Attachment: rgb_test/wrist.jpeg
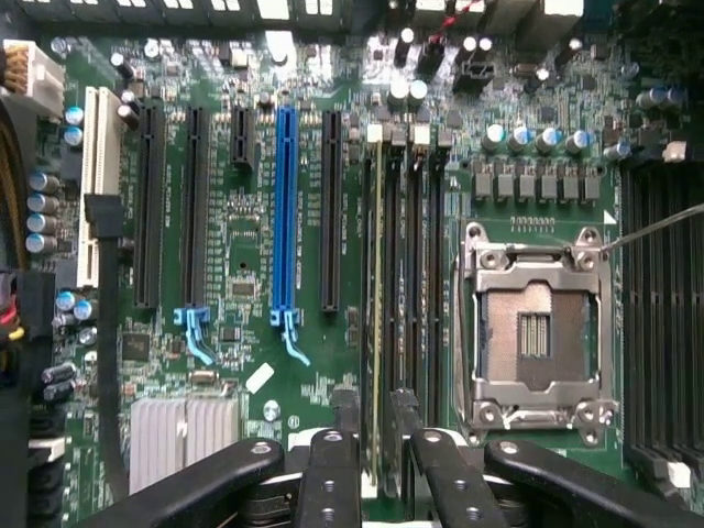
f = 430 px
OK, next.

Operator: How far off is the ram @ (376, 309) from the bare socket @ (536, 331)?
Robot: Roughly 3.0in
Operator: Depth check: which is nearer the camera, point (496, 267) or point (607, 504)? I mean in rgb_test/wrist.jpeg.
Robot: Point (607, 504)
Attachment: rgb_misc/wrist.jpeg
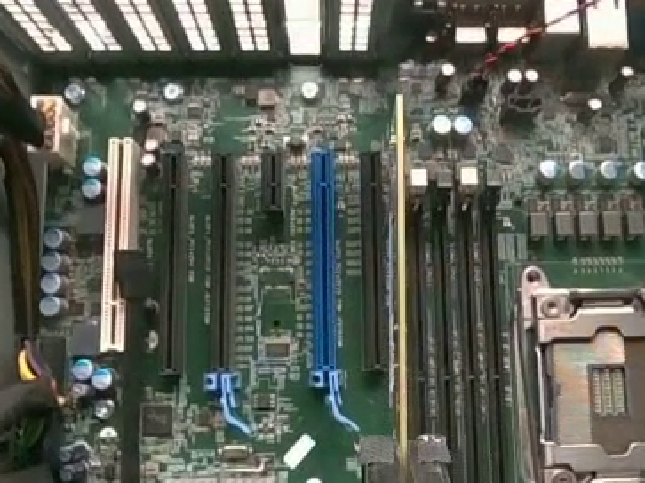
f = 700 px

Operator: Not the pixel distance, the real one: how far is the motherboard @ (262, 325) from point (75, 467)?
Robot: Roughly 3.5in
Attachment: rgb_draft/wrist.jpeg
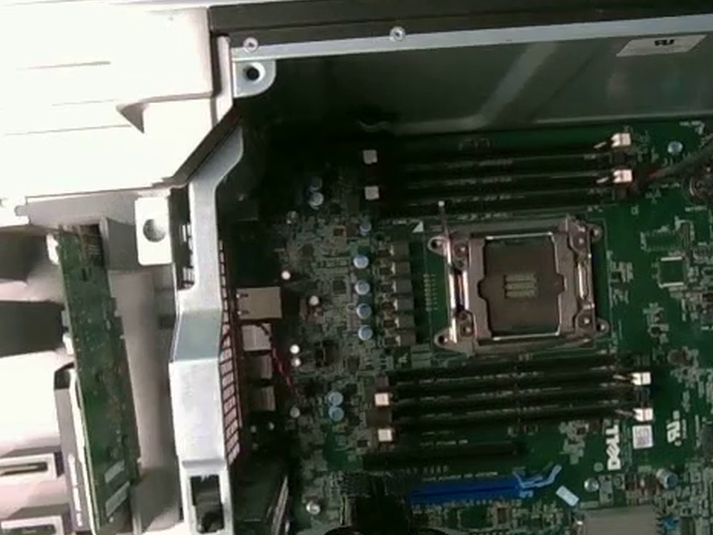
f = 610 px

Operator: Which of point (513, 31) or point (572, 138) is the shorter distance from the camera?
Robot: Point (513, 31)
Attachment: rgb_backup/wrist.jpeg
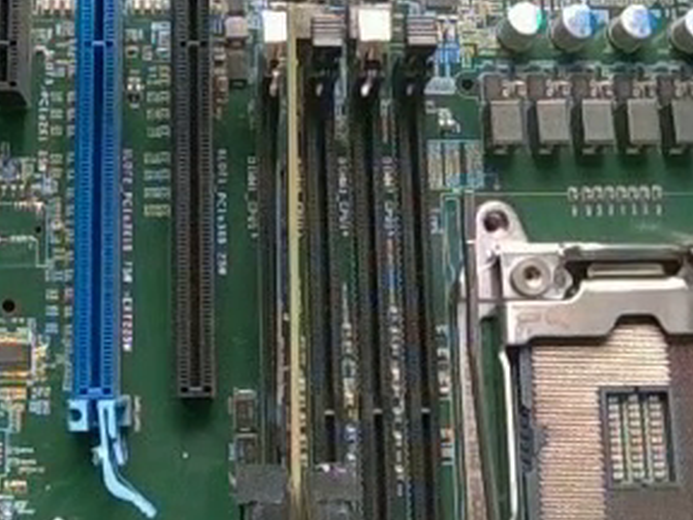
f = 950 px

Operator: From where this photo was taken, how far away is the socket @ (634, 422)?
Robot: Roughly 8.4in
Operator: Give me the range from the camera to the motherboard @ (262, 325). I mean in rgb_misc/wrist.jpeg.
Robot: Roughly 11.3in
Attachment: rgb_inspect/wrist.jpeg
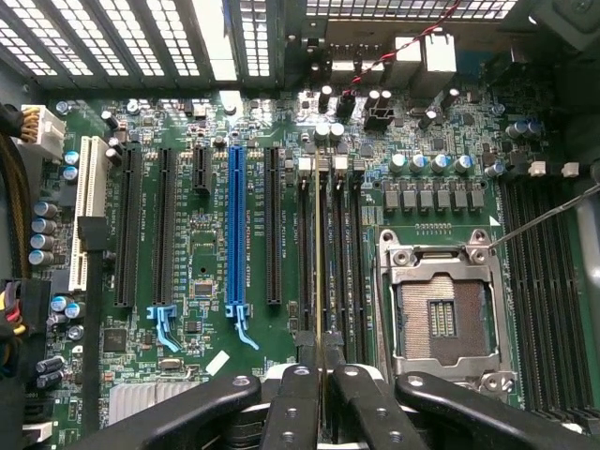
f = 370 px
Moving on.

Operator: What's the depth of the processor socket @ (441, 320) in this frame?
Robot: Roughly 8.2in
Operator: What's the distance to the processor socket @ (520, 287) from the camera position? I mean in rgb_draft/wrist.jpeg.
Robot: Roughly 13.9in
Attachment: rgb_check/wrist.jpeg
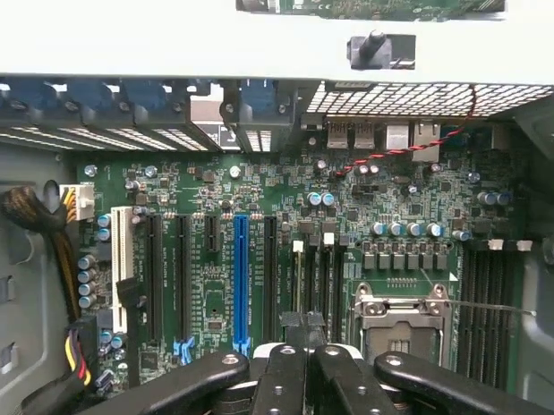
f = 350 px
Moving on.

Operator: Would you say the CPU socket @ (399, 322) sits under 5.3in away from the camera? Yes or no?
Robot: No
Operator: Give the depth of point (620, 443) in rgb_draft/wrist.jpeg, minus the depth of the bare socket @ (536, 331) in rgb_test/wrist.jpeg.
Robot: 6.0in
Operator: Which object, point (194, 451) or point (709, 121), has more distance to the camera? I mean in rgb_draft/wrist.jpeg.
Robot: Point (709, 121)
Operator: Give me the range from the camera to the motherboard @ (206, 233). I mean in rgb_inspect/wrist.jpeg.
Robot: Roughly 8.4in
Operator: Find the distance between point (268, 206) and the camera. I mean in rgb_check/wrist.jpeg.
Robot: Roughly 9.8in
